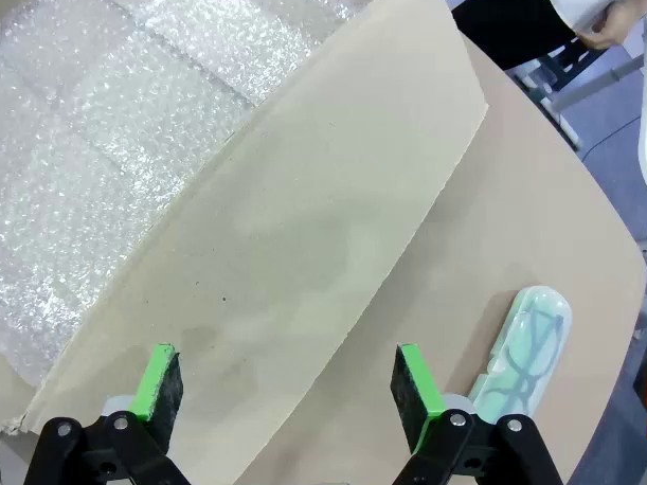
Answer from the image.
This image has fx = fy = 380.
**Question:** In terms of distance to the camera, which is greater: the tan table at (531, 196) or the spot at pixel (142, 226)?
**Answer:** Looking at the tan table at (531, 196) and the spot at pixel (142, 226), the one further back is the tan table at (531, 196).

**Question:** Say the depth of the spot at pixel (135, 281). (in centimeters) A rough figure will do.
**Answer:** The depth of the spot at pixel (135, 281) is 13 cm.

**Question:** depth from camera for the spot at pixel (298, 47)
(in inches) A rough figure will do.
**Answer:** In this image, the depth of the spot at pixel (298, 47) is roughly 10 in.

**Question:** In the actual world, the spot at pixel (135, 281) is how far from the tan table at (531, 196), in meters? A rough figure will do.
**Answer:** Straight-line distance, the spot at pixel (135, 281) to the tan table at (531, 196): 0.31 m.

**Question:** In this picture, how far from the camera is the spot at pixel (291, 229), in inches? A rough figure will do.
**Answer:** The spot at pixel (291, 229) has a depth from the camera of 7 in.

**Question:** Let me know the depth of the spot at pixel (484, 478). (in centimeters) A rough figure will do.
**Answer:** The camera sees the spot at pixel (484, 478) at a depth of 9 cm.

